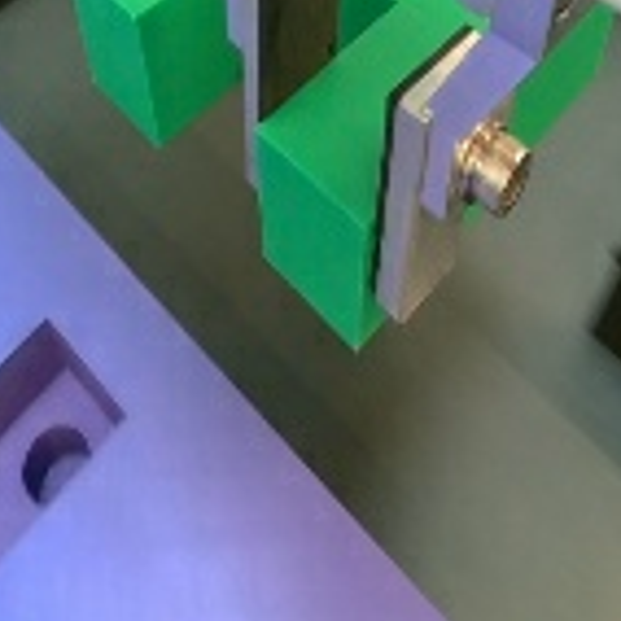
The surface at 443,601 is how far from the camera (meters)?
0.21
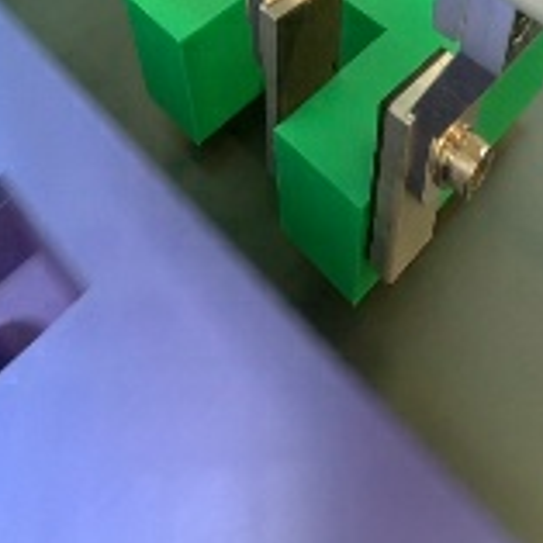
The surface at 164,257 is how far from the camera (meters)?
0.11
